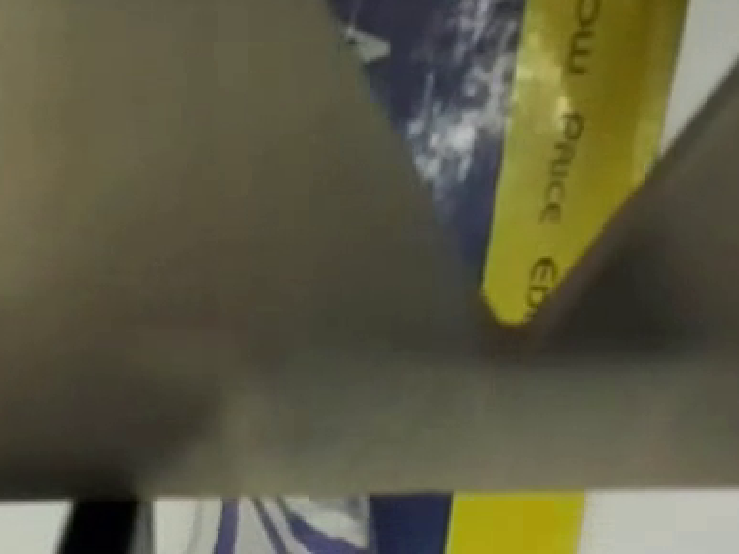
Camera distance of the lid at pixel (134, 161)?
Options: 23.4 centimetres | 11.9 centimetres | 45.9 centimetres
11.9 centimetres
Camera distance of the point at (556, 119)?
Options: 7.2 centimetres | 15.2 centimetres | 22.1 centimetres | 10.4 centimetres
22.1 centimetres
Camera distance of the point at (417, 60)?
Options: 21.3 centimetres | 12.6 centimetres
21.3 centimetres
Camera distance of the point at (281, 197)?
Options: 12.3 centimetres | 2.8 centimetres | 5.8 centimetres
12.3 centimetres
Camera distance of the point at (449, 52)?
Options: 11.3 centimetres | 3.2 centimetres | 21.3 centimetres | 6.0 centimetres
21.3 centimetres
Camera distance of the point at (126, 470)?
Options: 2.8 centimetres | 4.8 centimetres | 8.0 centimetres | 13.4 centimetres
13.4 centimetres
